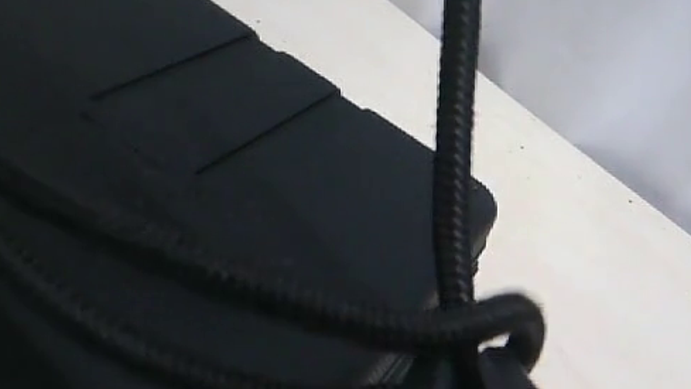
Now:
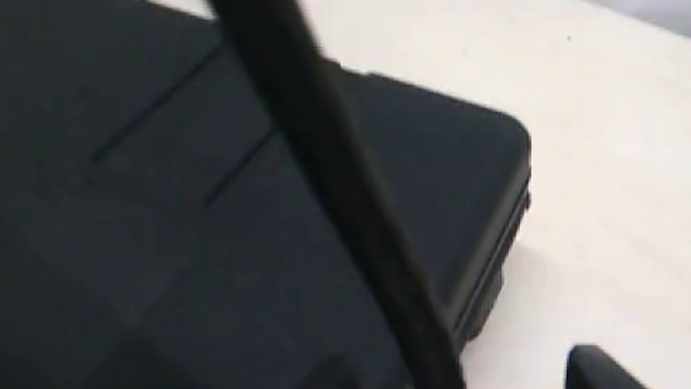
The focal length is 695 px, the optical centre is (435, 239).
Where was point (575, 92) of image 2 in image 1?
[518, 192]
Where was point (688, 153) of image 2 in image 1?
[603, 274]
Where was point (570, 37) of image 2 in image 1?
[521, 145]
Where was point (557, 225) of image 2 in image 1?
hidden
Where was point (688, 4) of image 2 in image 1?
[625, 151]
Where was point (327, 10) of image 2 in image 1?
[312, 48]
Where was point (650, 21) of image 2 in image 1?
[589, 155]
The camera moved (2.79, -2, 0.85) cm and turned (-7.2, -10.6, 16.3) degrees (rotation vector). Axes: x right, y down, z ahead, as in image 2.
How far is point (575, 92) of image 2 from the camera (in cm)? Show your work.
Match in image 1: (518, 192)
Lens distortion: small
With the camera's turn undone = (518, 192) rotated by (7.2, 10.6, -16.3) degrees = (624, 59)
Parallax in x = 624 - 575 = 49 px
Pixels from centre = 624 - 435 = 189 px
Depth = (focal length × move right - pixels from centre × move ahead) / parallax = (695 × 2.79 - 189 × 0.85) / 49 = (1939.05 - 160.65) / 49 = 1778.4 / 49 = 36.3 cm
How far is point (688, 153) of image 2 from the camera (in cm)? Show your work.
Match in image 1: (603, 274)
Lens distortion: small
With the camera's turn undone = (603, 274) rotated by (7.2, 10.6, -16.3) degrees = (738, 116)
Parallax in x = 738 - 688 = 50 px
Pixels from centre = 738 - 435 = 303 px
Depth = (focal length × move right - pixels from centre × move ahead) / parallax = (695 × 2.79 - 303 × 0.85) / 50 = (1939.05 - 257.55) / 50 = 1681.5 / 50 = 33.6 cm
